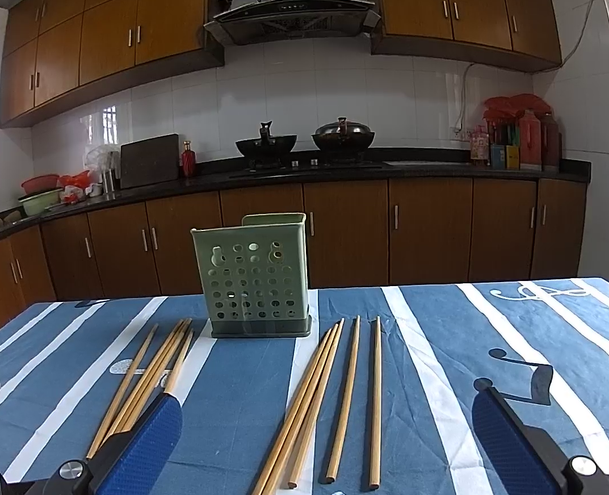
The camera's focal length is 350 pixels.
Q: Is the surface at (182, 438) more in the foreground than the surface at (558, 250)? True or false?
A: True
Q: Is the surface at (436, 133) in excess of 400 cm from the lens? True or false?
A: False
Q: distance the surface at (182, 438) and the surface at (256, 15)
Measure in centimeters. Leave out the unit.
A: 182
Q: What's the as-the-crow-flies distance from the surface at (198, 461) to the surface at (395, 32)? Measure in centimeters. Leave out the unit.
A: 192
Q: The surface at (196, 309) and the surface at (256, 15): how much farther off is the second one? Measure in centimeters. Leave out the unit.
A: 94
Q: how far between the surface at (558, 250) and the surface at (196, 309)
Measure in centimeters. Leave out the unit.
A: 188
